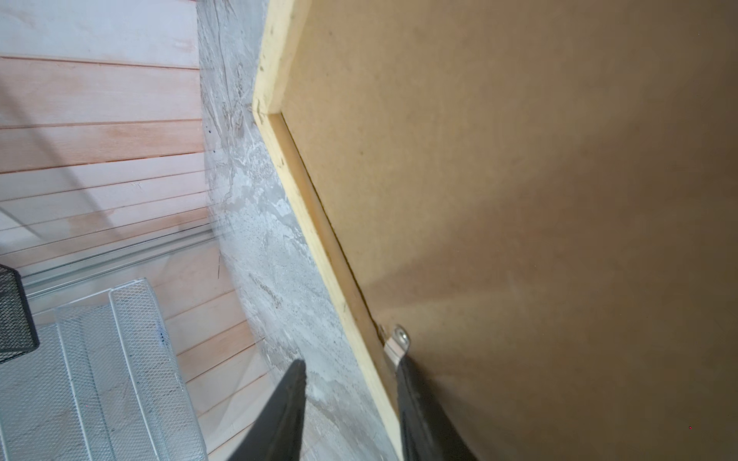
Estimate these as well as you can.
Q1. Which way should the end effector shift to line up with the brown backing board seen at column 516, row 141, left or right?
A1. right

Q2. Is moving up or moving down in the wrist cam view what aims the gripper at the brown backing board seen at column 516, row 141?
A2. up

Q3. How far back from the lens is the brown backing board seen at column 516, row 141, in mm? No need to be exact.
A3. 48

